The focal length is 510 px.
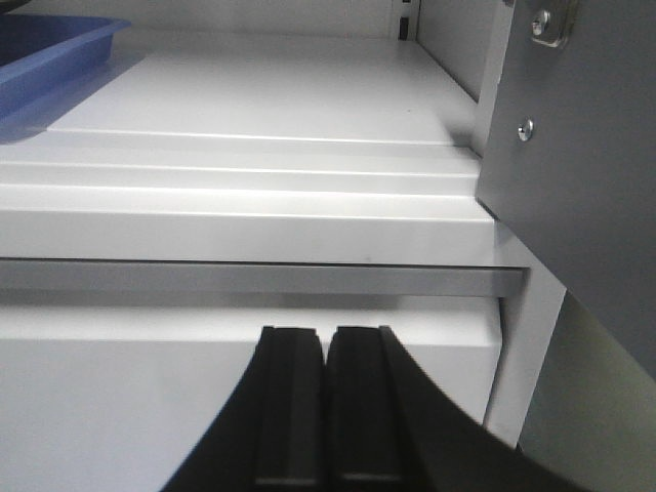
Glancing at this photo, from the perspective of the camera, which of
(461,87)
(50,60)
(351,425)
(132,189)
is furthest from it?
(461,87)

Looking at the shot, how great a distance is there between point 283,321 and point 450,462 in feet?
0.63

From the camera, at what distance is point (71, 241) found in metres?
0.22

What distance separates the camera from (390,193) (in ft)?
0.78

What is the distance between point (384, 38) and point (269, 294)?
427 mm

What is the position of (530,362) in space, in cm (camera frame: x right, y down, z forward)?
(9.9, 6.5, 24.9)

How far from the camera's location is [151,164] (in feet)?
0.81

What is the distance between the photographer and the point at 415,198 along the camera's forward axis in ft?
0.77

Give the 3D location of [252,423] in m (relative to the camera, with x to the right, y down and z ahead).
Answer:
(-0.012, 0.030, 0.079)

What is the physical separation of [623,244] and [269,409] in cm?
12.3

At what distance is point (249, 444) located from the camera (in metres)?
0.07

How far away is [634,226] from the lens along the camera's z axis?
14.8 centimetres

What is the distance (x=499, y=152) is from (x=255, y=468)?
0.18 metres

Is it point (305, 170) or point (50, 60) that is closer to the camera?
point (305, 170)

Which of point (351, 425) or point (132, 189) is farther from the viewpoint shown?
point (132, 189)

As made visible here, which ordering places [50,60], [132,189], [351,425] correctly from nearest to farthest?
1. [351,425]
2. [132,189]
3. [50,60]

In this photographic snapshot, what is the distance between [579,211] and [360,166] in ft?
0.36

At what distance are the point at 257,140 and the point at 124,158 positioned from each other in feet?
0.23

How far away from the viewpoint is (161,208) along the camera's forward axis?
214 mm

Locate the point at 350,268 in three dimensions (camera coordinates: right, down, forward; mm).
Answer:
(10, 18, 230)

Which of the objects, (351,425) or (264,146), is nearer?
(351,425)

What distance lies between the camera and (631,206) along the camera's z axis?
0.15m

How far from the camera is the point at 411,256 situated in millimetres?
227
